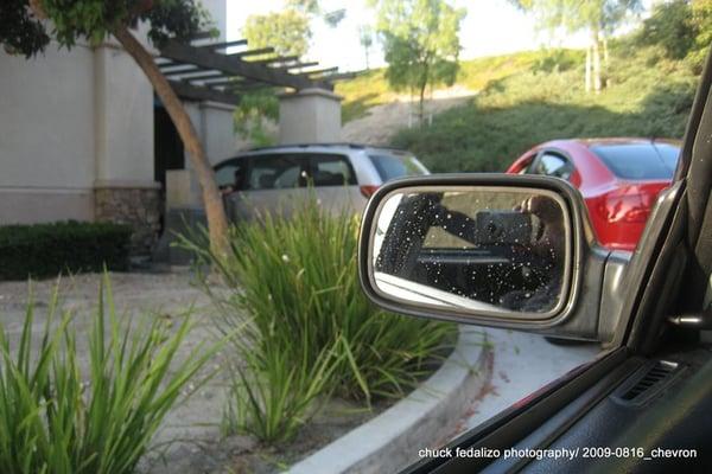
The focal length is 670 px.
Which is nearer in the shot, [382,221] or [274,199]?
[382,221]

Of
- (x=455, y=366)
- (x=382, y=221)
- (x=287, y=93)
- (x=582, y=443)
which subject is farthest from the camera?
(x=287, y=93)

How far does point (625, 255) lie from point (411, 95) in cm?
1583

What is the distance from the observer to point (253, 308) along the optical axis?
152 inches

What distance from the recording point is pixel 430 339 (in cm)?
401

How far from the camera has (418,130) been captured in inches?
590

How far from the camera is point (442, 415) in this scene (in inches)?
140

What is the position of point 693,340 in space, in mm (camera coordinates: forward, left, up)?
(1481, -750, -231)

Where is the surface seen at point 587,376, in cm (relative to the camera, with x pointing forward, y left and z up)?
(150, -52, -31)

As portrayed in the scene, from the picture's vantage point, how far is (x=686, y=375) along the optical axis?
52.9 inches

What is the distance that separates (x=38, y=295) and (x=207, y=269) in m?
2.06

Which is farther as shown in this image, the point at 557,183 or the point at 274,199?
the point at 274,199

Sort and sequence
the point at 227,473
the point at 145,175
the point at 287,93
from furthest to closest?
the point at 287,93 → the point at 145,175 → the point at 227,473

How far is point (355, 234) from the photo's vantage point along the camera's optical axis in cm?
420

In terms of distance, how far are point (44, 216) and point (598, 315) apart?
9704mm

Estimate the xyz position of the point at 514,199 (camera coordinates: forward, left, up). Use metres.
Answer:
(1.57, -0.37, 0.09)

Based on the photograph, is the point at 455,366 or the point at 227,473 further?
the point at 455,366

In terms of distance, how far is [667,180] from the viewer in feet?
12.3

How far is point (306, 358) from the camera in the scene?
3518mm

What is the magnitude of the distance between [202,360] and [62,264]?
20.7 ft

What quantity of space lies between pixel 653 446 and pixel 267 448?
2188 mm

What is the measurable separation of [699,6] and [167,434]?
2.86 meters

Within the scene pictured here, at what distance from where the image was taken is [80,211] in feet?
33.4
